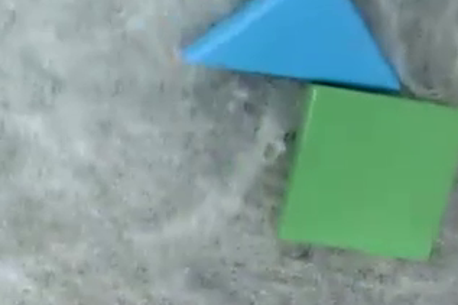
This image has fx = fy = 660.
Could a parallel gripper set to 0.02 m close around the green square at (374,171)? no
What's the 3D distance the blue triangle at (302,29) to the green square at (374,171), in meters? Just about 0.036 m.
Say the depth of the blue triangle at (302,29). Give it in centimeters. Approximately 14.0 cm.
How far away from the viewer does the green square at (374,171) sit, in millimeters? Estimated at 149 mm.
